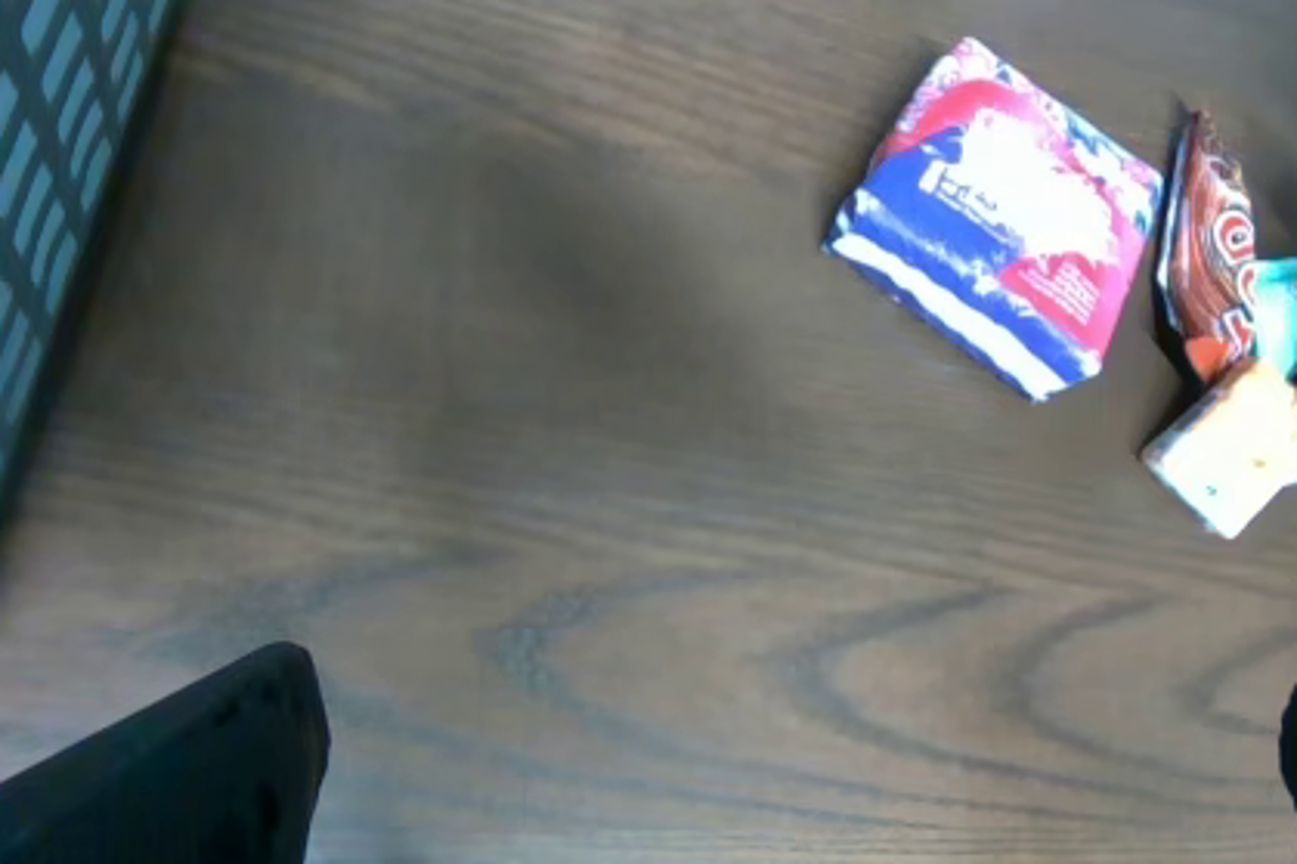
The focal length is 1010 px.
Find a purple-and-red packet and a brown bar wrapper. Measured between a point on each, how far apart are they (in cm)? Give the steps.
Purple-and-red packet: pixel (998, 209), depth: about 45.0 cm
Brown bar wrapper: pixel (1205, 270), depth: about 51.2 cm
Gap in the image plane: about 12.0 cm
Depth gap = 51.2 - 45.0 = 6.2 cm
Distance = sqrt(gap in the image plane^2 + depth gap^2) = sqrt(12.0^2 + 6.2^2) = 13.5 cm
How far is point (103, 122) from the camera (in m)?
0.326
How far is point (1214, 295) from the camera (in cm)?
50.3
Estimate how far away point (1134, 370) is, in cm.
51.5
